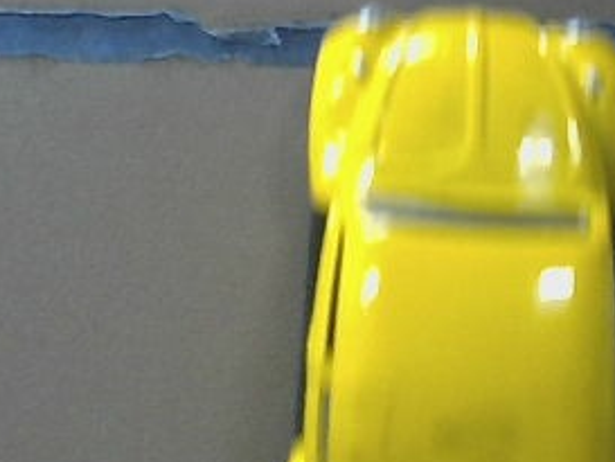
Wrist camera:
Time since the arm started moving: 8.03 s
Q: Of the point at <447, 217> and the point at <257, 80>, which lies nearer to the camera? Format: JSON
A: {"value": "point at <447, 217>"}
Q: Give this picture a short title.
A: Yellow Toy Car From Above
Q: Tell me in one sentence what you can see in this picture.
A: A shiny yellow toy car is seen from above on a plain grey surface, with a torn-edged blue strip running along the top.
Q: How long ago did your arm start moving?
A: My arm started moving 8.03 seconds ago.
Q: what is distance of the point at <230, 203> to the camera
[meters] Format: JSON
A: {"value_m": 0.171}
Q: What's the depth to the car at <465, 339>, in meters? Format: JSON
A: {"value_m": 0.128}
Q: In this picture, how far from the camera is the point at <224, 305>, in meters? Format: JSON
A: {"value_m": 0.169}
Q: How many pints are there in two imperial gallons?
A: 16 pints
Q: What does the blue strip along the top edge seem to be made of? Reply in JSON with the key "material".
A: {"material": "tape"}
